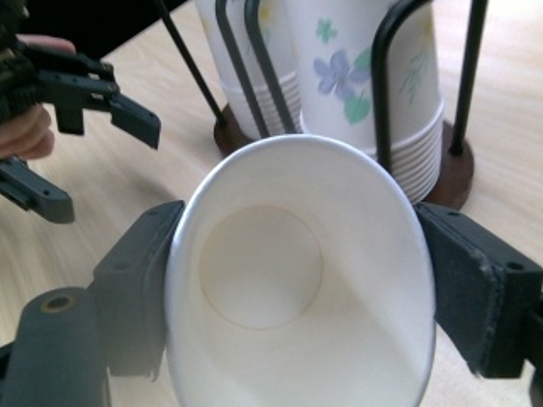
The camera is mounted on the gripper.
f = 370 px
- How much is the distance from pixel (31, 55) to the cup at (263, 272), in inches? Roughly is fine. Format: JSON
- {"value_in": 9}
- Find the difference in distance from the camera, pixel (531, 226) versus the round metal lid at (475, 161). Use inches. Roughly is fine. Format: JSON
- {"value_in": null}
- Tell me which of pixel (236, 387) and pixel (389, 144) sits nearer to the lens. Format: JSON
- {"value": "pixel (236, 387)"}
